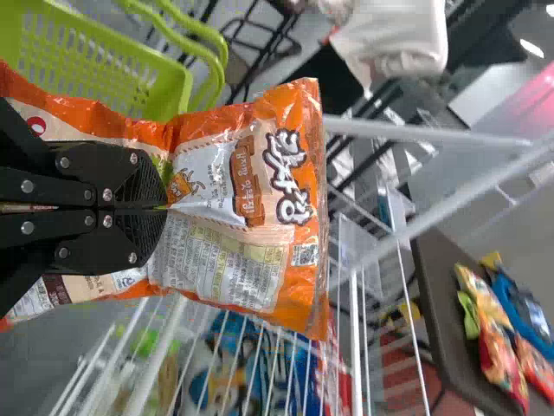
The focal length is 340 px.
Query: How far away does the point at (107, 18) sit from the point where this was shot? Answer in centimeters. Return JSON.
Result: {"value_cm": 219.3}
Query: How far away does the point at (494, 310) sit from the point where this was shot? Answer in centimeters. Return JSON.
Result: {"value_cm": 119.2}
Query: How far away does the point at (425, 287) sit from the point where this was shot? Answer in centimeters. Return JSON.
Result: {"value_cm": 111.9}
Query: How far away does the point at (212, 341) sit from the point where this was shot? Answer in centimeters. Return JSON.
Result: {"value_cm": 51.9}
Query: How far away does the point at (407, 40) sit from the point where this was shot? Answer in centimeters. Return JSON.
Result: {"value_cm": 148.4}
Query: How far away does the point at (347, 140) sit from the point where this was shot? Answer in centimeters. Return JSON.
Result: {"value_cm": 263.6}
